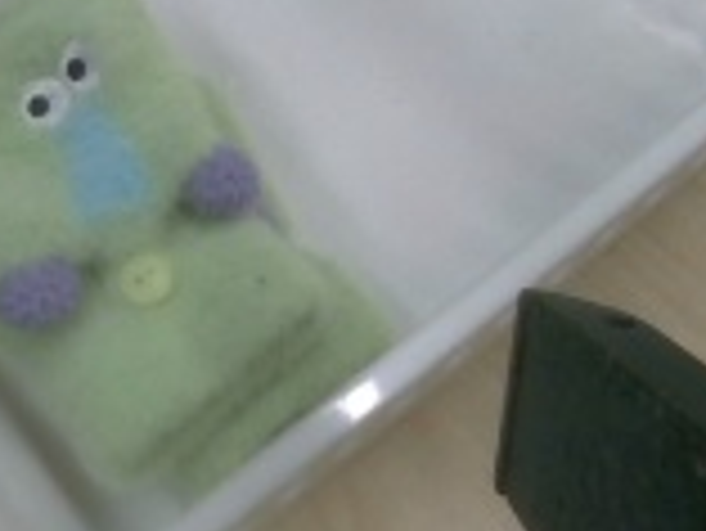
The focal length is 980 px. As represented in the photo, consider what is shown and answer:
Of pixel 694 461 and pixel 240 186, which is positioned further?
pixel 240 186

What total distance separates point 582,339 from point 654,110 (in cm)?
19.2

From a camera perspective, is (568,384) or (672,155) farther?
(672,155)

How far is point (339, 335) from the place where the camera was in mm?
207

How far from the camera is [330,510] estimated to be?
22.0 centimetres

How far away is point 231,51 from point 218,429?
0.387ft

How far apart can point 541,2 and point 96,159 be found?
0.461ft

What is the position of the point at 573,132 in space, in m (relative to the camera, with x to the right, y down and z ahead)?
(0.054, -0.034, 0.267)

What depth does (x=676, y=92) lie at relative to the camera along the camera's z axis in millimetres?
274

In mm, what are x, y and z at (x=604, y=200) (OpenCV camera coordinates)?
(37, -10, 163)

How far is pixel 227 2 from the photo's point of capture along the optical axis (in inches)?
10.98

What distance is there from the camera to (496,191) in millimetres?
259

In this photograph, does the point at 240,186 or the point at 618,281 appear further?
the point at 618,281

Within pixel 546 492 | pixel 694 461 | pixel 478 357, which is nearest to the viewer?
pixel 694 461

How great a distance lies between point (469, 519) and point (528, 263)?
86 mm

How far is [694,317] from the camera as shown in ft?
0.81

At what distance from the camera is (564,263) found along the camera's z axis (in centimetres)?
16.1

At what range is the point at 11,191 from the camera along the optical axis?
0.20 metres

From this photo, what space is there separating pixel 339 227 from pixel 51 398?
0.09 metres

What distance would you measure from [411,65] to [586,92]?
4.5 cm

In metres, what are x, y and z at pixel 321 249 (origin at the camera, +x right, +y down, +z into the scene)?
(-0.009, -0.004, 0.248)

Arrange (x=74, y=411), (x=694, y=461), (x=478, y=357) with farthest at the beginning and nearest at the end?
(x=478, y=357) > (x=74, y=411) > (x=694, y=461)

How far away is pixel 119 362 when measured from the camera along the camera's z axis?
19.2 centimetres
